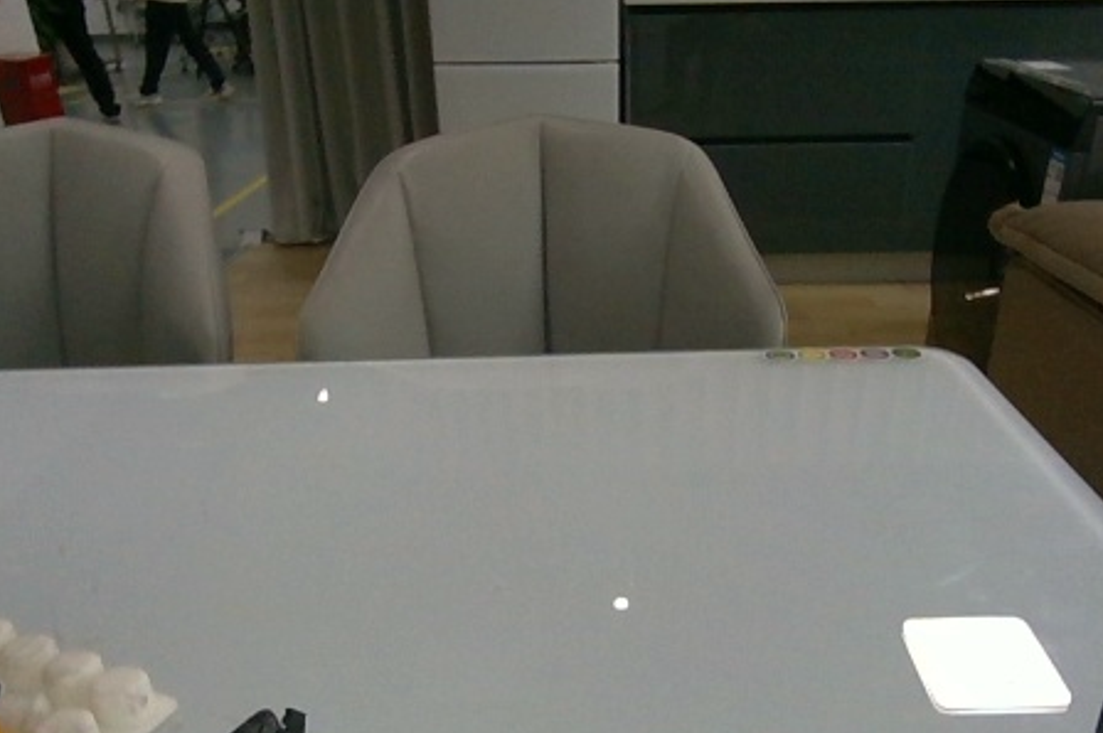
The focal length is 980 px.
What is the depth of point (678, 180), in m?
0.983
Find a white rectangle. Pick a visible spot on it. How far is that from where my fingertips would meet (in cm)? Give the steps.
Where the fingertips would meet: pixel (649, 719), depth ≈ 10.0 cm
White rectangle: pixel (978, 665), depth ≈ 51.2 cm
Ahead = object depth - fingertip depth = 51.2 - 10.0 = 41.2 cm
Right of the fingertips ≈ 20.5 cm
Down from the fingertips ≈ 6.5 cm
Total distance = √(ahead² + right² + down²) = √(41.2² + 20.5² + 6.5²) = 46.5 cm
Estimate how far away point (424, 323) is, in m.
1.009
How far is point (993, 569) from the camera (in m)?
0.589
